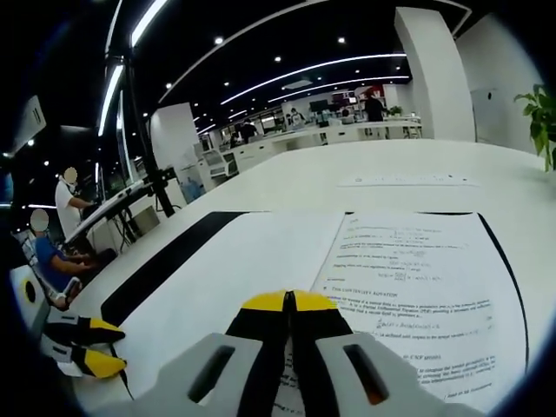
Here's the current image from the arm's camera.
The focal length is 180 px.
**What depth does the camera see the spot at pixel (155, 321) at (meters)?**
0.13 m

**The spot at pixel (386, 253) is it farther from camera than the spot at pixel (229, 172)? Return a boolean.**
false

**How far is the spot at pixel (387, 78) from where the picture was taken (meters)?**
4.20 m

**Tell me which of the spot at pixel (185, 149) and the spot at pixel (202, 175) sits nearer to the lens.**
the spot at pixel (202, 175)

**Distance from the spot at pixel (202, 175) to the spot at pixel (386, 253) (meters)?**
3.61 m

